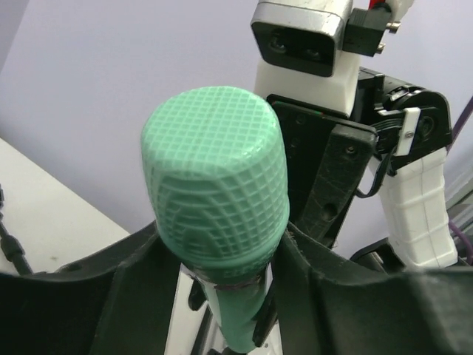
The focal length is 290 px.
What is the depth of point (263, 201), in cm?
8.2
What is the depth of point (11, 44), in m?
0.651
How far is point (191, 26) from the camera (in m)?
0.603
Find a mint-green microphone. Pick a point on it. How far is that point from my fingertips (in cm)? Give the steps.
Where the fingertips would meet: pixel (225, 214), depth ~ 14.9 cm
Mint-green microphone: pixel (212, 146), depth ~ 7.4 cm
Forward = object depth - fingertip depth = 7.4 - 14.9 = -7.5 cm
Right of the fingertips ~ -0.1 cm
Down from the fingertips ~ -2.6 cm
Distance = sqrt(forward**2 + right**2 + down**2) = sqrt((-7.5)**2 + (-0.1)**2 + (-2.6)**2) = 7.9 cm
